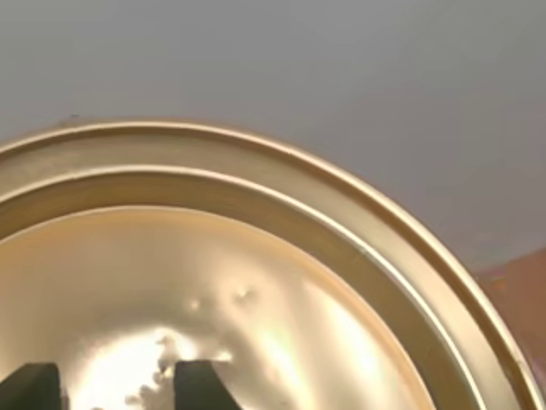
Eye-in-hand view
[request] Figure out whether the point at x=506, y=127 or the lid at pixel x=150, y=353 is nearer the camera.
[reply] lid at pixel x=150, y=353
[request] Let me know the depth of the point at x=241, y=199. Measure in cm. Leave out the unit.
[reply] 16.9
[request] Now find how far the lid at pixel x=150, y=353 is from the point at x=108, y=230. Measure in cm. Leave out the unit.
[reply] 3.4
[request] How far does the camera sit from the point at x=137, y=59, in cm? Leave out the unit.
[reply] 31.1
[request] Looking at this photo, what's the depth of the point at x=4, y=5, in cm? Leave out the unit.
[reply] 26.8
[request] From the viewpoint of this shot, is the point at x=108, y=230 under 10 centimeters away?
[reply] No
